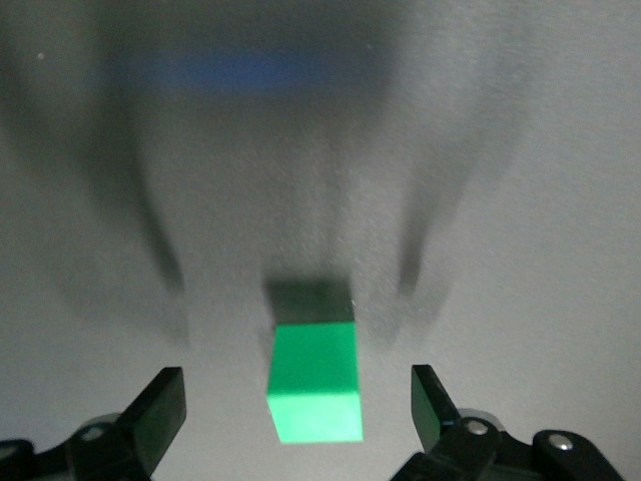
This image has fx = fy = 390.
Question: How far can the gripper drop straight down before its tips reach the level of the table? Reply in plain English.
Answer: The drop is 1.7 cm.

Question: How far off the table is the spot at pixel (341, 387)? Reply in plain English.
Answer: Its height is 3.0 cm.

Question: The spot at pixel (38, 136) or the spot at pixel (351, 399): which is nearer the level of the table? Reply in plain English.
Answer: It's the spot at pixel (38, 136).

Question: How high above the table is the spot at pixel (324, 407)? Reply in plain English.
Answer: It's 3.3 cm up.

